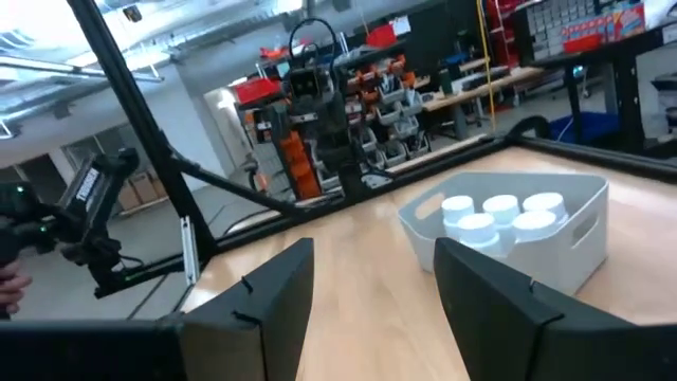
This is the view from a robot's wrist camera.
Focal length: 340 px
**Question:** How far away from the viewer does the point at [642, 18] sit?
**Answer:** 167.5 cm.

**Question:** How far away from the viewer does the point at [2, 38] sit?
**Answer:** 344.9 cm.

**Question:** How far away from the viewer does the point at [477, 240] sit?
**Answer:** 35.7 cm.

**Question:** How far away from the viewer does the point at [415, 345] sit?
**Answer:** 33.4 cm.

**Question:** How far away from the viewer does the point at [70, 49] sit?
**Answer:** 393.9 cm.

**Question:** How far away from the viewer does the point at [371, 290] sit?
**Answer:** 44.8 cm.

